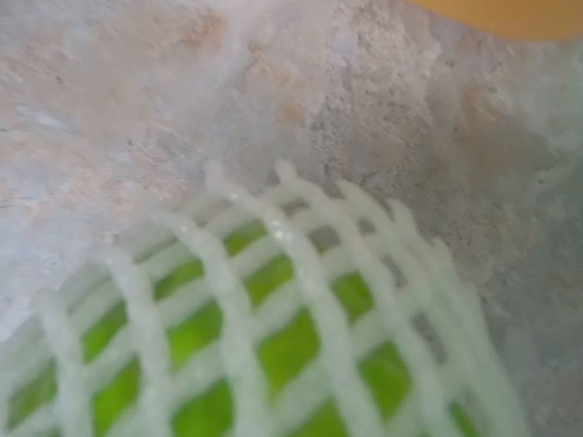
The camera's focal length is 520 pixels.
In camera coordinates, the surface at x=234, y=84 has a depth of 151 mm.
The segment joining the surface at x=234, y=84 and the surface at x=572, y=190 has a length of 98 mm.
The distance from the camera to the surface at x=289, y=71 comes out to 151 mm.
